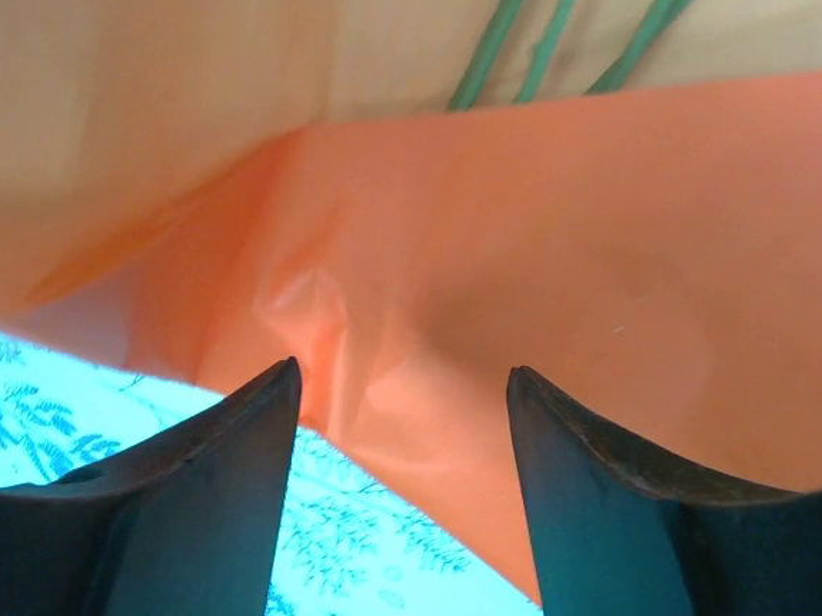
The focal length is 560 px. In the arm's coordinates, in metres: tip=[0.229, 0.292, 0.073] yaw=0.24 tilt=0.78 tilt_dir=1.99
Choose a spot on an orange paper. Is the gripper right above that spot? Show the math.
Orange paper: pixel (645, 246)
Going straight down, the gripper lands at: (427, 346)
Error right in the picture ≈ 0.073 m
Error up in the picture ≈ 0.036 m
Picture right, in the arm's axes = (cos(yaw), sin(yaw)) = (cos(0.24), sin(0.24)) = (0.971, 0.238)
Picture up, in the arm's axes = (-sin(yaw), cos(yaw)) = (-0.238, 0.971)
Move = error right × picture right + error up × picture up = 0.073 × (0.971, 0.238) + 0.036 × (-0.238, 0.971) = (0.062, 0.052) m
New position = tip + move = (0.229, 0.292) + (0.062, 0.052) = (0.291, 0.344) m
Distance to move = √(0.062² + 0.052²) = 0.081 m
Lined up (within 0.02 m)? 0.081 ≥ 0.02, so no
